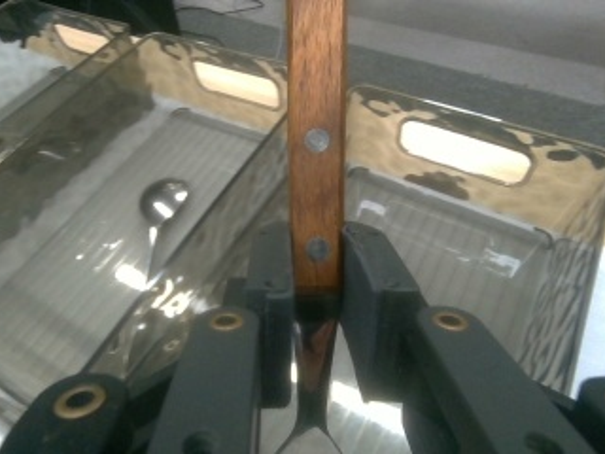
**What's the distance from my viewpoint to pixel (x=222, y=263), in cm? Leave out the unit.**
20.4

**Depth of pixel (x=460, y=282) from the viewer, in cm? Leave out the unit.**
27.7

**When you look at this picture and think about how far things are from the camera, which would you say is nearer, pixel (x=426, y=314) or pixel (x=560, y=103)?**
pixel (x=426, y=314)

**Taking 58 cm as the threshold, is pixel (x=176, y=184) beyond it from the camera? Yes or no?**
no

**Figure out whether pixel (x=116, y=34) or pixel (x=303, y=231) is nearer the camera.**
pixel (x=303, y=231)

